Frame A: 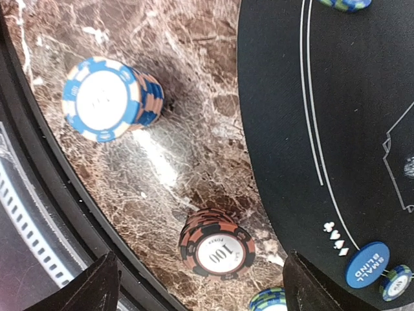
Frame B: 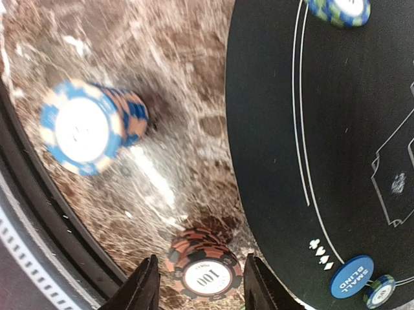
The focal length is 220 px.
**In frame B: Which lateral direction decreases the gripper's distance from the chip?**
right

